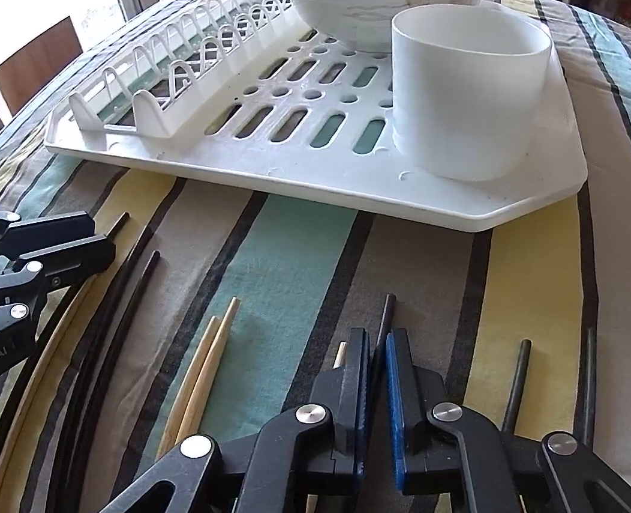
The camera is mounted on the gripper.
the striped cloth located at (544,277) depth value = 131mm.
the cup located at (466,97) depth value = 117mm.
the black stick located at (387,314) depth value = 133mm.
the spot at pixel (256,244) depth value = 160mm.
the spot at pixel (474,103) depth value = 117mm.
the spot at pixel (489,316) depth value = 127mm.
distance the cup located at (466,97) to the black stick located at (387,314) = 85mm.
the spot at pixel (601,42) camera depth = 252mm.
